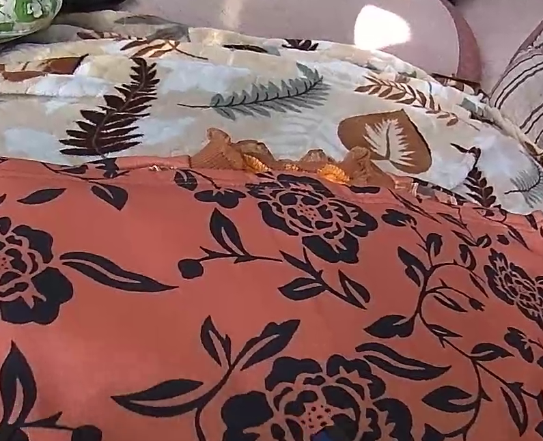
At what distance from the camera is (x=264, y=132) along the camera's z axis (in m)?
0.384

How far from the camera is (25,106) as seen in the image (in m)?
0.332

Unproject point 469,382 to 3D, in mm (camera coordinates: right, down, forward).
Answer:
(97, 68, 172)

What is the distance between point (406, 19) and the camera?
0.690 meters

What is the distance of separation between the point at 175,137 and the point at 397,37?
0.543 metres

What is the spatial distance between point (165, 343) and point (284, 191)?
129mm

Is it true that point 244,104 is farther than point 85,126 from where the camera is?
Yes

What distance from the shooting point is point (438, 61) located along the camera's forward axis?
723mm

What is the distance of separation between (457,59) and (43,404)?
0.868 m

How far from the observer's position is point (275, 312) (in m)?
0.177

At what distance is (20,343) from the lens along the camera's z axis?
131mm

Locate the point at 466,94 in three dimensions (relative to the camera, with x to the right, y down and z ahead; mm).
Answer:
(386, -258, 729)

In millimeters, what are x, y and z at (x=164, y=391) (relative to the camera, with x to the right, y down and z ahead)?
(-37, 60, 134)

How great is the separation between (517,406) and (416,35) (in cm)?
70.1

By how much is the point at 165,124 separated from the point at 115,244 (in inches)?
7.55

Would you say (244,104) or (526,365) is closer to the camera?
(526,365)

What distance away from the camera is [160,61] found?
0.448 meters

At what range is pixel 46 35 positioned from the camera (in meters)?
0.481

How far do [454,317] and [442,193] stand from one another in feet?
0.569

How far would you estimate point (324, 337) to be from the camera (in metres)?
0.173

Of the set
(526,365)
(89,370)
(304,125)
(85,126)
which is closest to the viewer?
(89,370)

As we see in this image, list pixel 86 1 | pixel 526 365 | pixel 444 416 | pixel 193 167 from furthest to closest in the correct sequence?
1. pixel 86 1
2. pixel 193 167
3. pixel 526 365
4. pixel 444 416

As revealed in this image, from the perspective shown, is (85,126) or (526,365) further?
(85,126)
